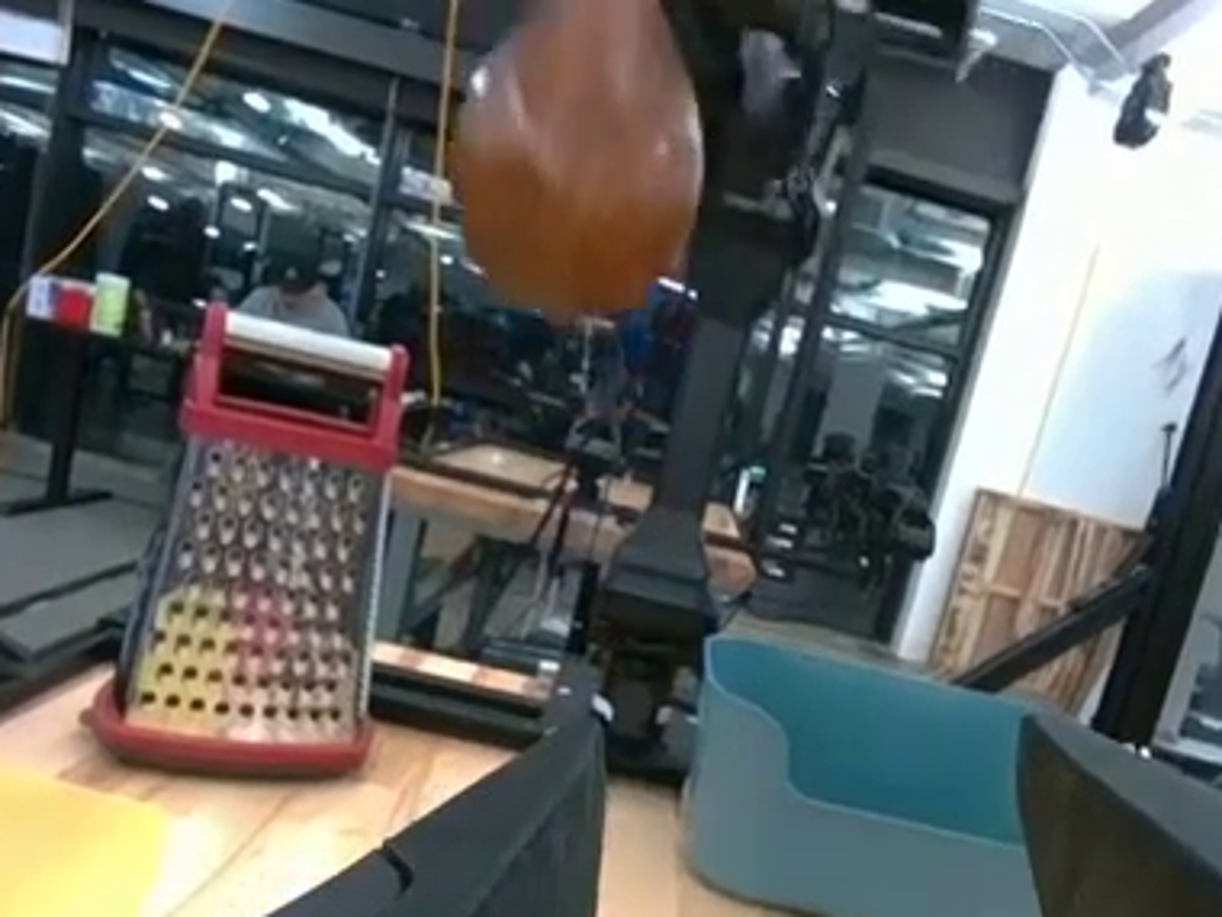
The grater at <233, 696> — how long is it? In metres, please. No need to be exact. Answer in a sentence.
The overall length of the grater at <233, 696> works out to 0.25 m.
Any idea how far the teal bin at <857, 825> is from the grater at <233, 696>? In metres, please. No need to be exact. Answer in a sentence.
The vector from the teal bin at <857, 825> to the grater at <233, 696> has a length of 0.36 m.
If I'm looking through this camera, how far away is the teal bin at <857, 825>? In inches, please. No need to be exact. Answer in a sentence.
The teal bin at <857, 825> appears at a camera distance of 23 in.
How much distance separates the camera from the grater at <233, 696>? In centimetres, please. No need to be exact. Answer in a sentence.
The distance between the lens and the grater at <233, 696> is 59 cm.
